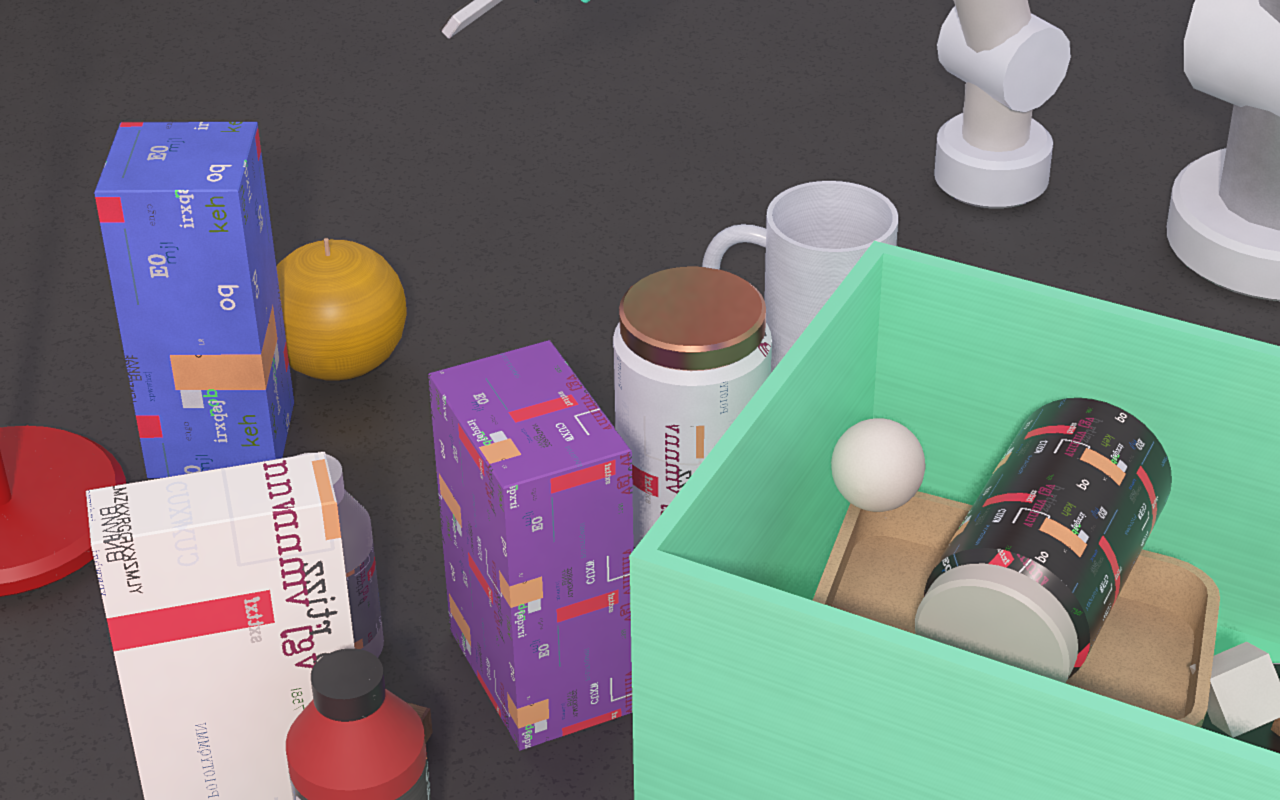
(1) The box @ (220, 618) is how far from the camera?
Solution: Roughly 0.958 m.
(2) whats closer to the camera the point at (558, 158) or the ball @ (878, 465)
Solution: The ball @ (878, 465).
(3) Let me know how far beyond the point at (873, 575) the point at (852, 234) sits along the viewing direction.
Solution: Roughly 0.255 m.
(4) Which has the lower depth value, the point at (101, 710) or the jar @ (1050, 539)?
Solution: The jar @ (1050, 539).
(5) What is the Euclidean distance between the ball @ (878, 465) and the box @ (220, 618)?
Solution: Roughly 0.297 m.
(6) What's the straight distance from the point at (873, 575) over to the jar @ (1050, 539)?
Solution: Roughly 0.115 m.
